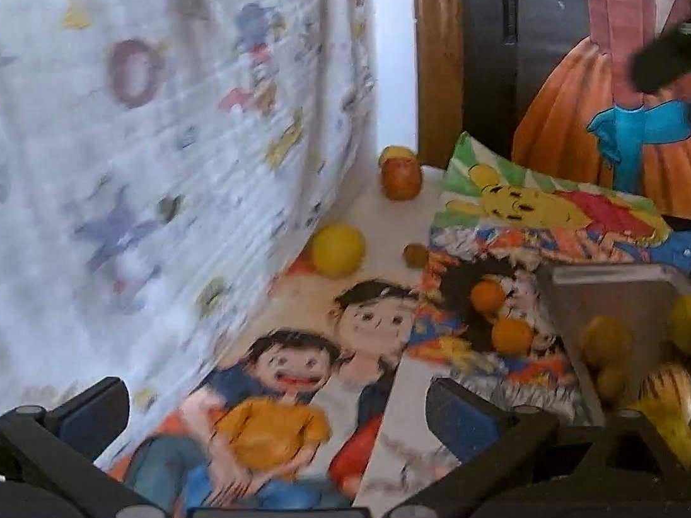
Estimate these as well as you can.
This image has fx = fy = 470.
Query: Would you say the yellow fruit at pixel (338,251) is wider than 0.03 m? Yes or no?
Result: Yes.
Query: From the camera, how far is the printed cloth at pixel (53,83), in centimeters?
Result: 16.9 cm.
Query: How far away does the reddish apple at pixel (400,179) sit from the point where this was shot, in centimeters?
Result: 64.0 cm.
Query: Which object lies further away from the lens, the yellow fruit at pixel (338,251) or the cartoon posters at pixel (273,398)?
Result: The yellow fruit.
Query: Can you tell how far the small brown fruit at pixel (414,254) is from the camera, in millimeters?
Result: 489 mm.
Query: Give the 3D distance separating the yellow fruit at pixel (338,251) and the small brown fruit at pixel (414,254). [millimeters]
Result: 89 mm.
